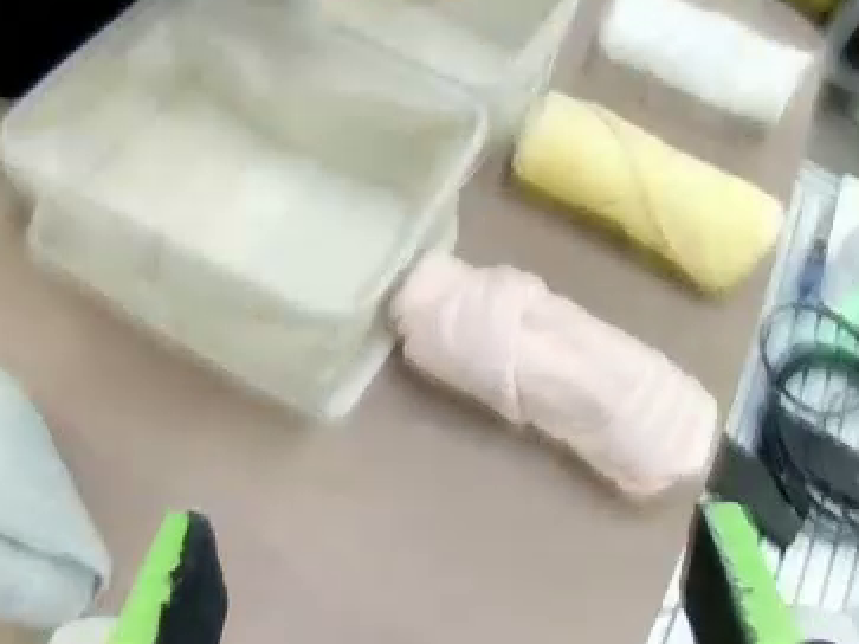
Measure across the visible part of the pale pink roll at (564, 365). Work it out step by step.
Real size ≈ 8.4 cm
Edges: (530, 423), (593, 317)
Size in pixels = √((593 - 530)² + (423 - 317)²) = 123 px
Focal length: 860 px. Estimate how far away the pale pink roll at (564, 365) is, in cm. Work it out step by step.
Depth = focal length × real size / size in pixels = 860 × 8.4 / 123 = 58.7 cm
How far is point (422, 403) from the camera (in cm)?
60.6
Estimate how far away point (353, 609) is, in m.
0.521
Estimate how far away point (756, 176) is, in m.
0.815
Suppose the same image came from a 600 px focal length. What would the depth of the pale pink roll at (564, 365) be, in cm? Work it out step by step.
Depth = focal length × real size / size in pixels = 600 × 8.4 / 123 = 41.0 cm
